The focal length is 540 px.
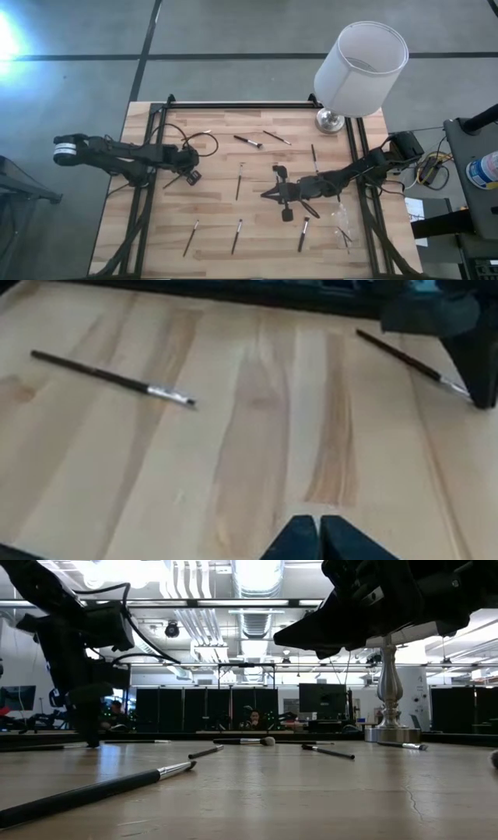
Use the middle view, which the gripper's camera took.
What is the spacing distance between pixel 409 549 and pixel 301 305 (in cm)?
31.4

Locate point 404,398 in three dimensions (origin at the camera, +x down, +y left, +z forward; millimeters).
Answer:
(-16, -120, 416)

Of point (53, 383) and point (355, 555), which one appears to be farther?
point (53, 383)

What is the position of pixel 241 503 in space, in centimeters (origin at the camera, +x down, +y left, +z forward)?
(4.7, 0.4, 30.5)

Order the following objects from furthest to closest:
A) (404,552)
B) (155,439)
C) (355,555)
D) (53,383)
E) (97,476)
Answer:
(53,383) > (155,439) > (97,476) > (404,552) > (355,555)

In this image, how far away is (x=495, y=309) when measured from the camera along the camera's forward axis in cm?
36.2

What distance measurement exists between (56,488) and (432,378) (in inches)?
11.96

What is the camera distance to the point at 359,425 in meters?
0.382

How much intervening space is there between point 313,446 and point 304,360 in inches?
4.75

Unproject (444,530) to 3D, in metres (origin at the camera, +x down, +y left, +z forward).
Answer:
(0.063, -0.111, 0.299)

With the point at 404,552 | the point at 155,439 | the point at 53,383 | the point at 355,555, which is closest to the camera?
the point at 355,555

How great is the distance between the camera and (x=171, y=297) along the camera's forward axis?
54.2 centimetres

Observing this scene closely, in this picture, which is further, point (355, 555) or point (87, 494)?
point (87, 494)

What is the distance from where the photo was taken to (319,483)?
326mm

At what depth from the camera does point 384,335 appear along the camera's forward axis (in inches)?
20.03

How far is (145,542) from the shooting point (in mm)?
276

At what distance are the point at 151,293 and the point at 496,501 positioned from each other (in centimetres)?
37.5

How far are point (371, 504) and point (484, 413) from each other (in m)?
0.155

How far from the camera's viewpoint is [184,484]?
1.035ft

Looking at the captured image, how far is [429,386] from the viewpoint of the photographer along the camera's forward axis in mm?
434

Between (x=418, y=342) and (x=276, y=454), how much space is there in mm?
234

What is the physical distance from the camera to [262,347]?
469 millimetres

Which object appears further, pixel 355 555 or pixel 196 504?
pixel 196 504
